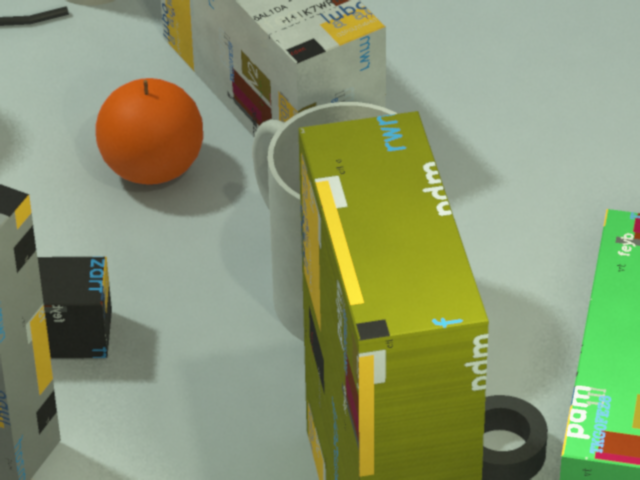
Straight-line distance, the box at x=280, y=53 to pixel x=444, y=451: 0.4m.
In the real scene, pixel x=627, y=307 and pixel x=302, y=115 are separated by 0.3m, point to point.
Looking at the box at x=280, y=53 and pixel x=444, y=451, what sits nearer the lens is pixel x=444, y=451.
